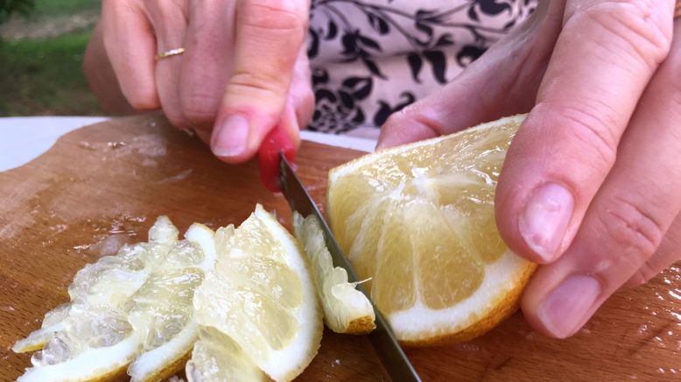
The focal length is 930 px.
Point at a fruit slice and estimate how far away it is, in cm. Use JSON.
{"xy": [431, 233], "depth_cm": 19.2}
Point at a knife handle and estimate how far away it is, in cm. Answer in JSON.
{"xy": [274, 157], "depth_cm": 24.7}
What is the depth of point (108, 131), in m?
0.290
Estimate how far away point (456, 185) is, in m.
0.198
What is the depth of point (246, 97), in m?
0.243
